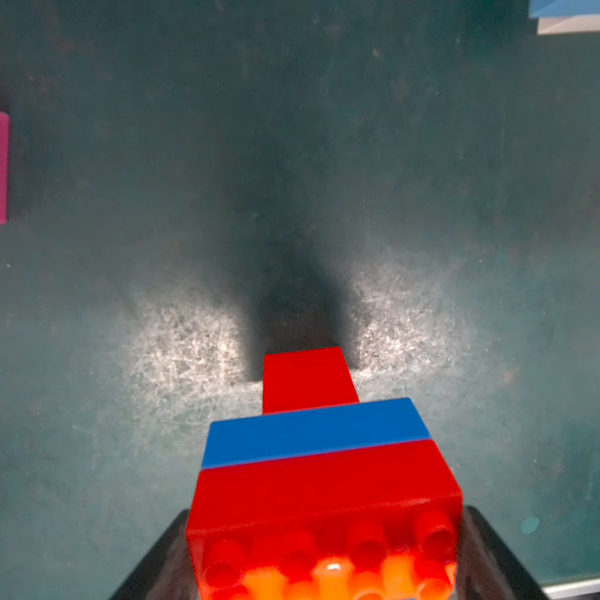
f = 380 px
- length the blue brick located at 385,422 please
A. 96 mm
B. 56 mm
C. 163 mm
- B. 56 mm
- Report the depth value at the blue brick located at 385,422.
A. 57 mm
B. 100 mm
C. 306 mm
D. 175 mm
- B. 100 mm
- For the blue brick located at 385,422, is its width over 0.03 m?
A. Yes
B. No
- B. No
